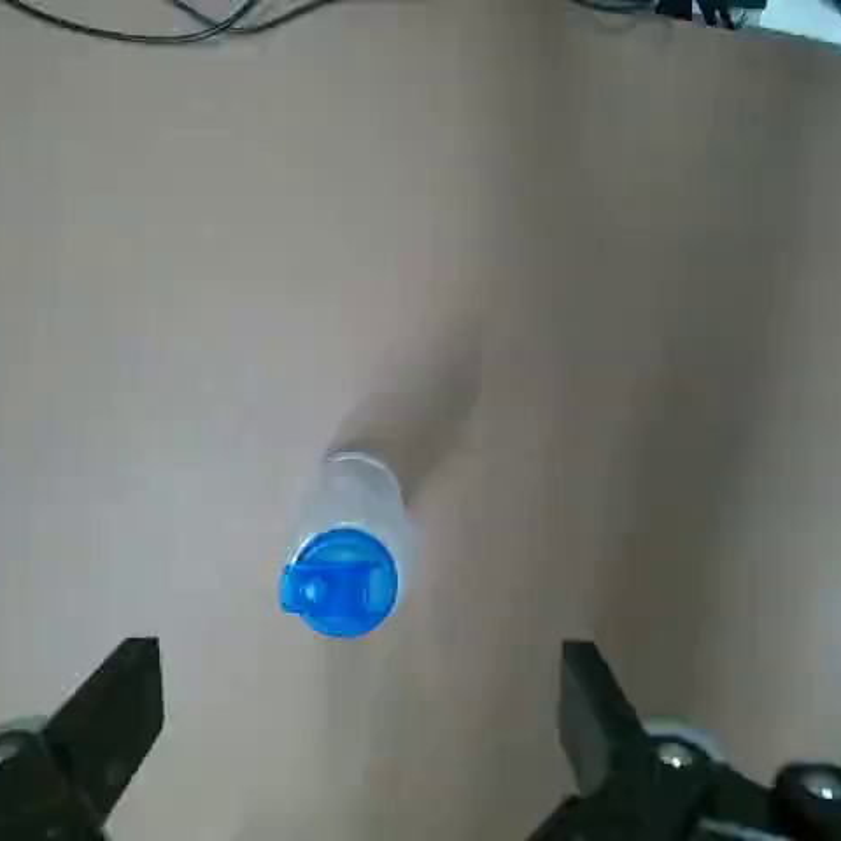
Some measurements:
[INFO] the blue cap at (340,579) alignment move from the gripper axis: left: 3 cm; down: 6 cm
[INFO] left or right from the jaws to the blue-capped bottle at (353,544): left
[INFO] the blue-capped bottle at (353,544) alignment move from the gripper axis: left: 2 cm; down: 5 cm
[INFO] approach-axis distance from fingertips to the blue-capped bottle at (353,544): 24 cm
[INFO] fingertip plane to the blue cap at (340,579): 23 cm
